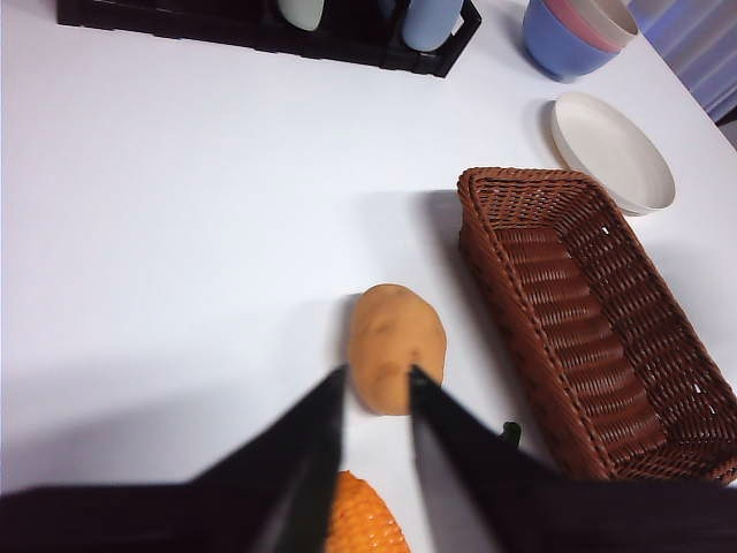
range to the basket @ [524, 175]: 0.440 meters
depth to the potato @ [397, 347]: 0.320 meters
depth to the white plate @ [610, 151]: 0.700 meters
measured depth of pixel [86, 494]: 0.057 meters
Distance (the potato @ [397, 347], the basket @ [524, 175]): 0.207 meters
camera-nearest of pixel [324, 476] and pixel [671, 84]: pixel [324, 476]
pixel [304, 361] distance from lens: 0.358 meters
